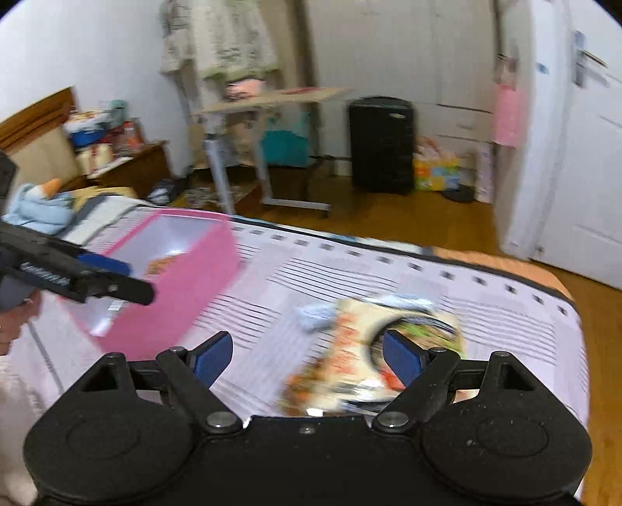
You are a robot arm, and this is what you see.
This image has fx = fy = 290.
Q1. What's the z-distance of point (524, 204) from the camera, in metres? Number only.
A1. 0.912

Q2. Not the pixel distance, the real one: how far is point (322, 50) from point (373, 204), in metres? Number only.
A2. 0.947

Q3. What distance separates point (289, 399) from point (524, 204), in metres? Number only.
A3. 1.168

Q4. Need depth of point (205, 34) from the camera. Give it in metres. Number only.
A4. 1.039

